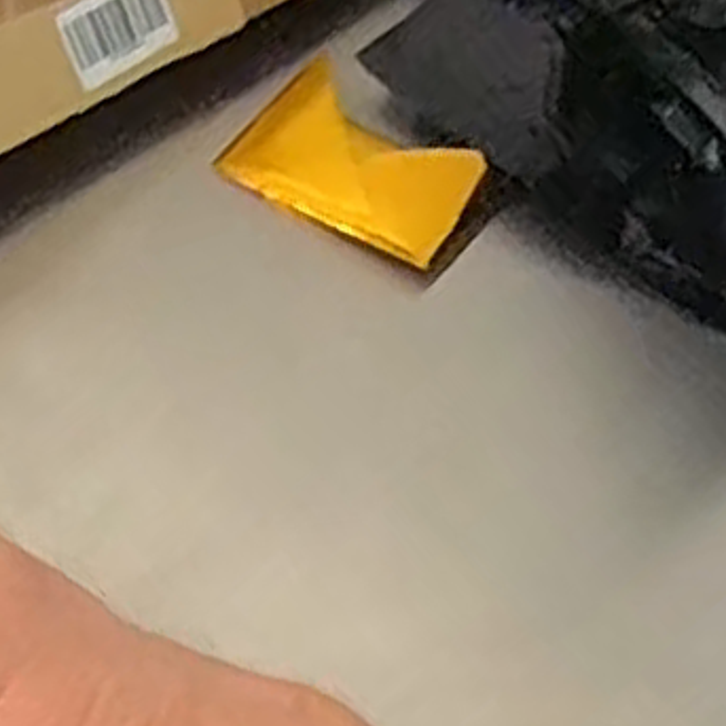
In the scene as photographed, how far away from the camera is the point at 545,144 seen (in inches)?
21.38

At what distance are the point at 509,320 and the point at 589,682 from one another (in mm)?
148

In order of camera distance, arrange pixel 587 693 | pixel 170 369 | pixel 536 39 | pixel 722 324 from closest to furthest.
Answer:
pixel 587 693
pixel 170 369
pixel 722 324
pixel 536 39

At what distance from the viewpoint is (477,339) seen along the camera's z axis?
1.614 feet

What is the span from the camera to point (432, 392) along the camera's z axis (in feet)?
1.550

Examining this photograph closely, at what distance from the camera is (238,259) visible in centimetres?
49.6

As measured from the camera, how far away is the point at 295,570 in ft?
1.361

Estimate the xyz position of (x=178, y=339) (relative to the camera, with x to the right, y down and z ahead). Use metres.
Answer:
(-0.061, -0.008, 0.461)

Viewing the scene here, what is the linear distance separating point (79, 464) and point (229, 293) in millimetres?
94

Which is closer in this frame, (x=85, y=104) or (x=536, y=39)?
(x=85, y=104)

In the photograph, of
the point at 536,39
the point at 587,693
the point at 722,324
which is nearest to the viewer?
the point at 587,693

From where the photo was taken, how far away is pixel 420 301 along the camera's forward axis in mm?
500

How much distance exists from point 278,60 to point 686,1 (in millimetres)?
160

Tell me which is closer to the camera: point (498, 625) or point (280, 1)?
point (498, 625)

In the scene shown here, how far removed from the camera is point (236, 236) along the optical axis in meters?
0.502

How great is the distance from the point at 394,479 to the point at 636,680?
0.097m

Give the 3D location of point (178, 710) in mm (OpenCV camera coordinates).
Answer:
(-36, 68, 268)

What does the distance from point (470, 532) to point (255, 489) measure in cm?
6.9

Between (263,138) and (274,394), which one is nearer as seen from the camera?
(274,394)

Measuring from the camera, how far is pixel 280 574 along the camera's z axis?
41.2cm

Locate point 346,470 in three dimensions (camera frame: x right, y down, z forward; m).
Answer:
(-0.005, 0.035, 0.443)

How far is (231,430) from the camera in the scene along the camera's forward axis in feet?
1.451

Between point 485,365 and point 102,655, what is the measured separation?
0.799ft
